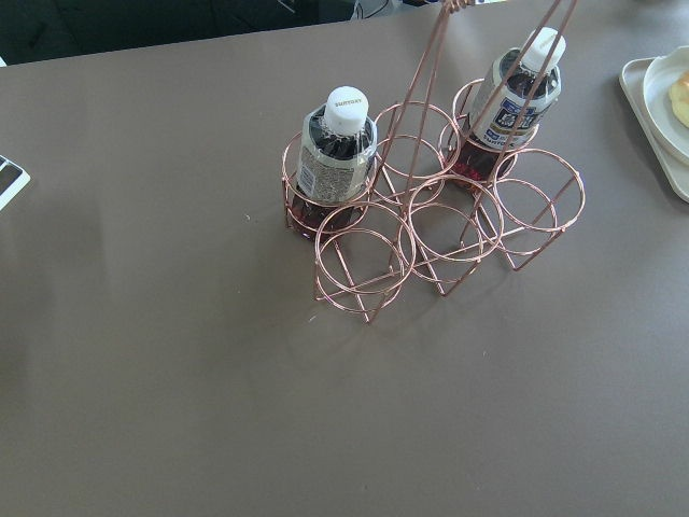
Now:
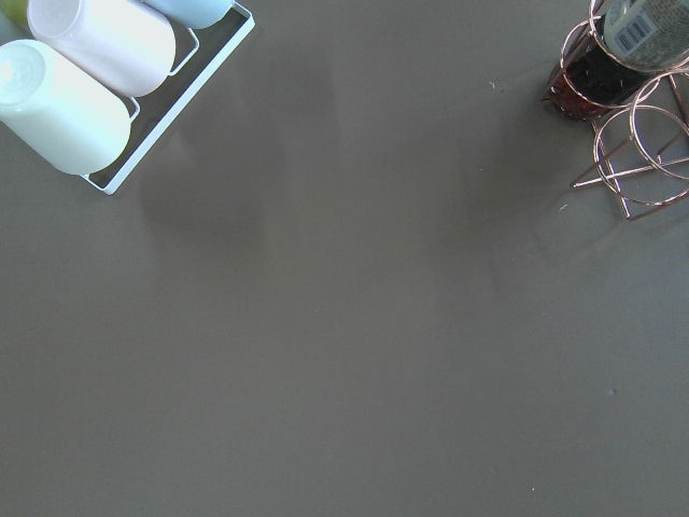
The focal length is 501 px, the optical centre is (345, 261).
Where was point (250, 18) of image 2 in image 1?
[23, 174]
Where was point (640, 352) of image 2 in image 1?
[387, 445]
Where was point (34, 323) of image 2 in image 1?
out of view
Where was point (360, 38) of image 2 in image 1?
[129, 184]
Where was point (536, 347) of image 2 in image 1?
[292, 453]
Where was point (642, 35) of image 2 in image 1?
[311, 180]
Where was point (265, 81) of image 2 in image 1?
[37, 228]
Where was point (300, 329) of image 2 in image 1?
[60, 466]
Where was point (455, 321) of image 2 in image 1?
[216, 438]
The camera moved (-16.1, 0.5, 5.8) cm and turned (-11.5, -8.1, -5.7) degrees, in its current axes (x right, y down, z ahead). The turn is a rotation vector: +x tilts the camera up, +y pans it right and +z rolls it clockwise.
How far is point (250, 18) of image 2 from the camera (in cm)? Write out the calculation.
Match in image 1: (23, 174)
Lens distortion: small
With the camera's turn undone = (23, 174) rotated by (11.5, 8.1, 5.7) degrees = (114, 48)
Parallax in x = 114 - 250 = -136 px
Pixels from centre = 114 - 345 = -231 px
Depth = (focal length × move right - pixels from centre × move ahead) / parallax = (501 × (-16.1) - (-231) × 5.8) / (-136) = (-8066.1 - (-1339.8)) / (-136) = -6726.3 / (-136) = 49.5 cm
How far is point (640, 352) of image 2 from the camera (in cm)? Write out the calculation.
Match in image 1: (387, 445)
Lens distortion: small
With the camera's turn undone = (387, 445) rotated by (11.5, 8.1, 5.7) degrees = (442, 346)
Parallax in x = 442 - 640 = -198 px
Pixels from centre = 442 - 345 = 97 px
Depth = (focal length × move right - pixels from centre × move ahead) / parallax = (501 × (-16.1) - 97 × 5.8) / (-198) = (-8066.1 - 562.6) / (-198) = -8628.7 / (-198) = 43.6 cm
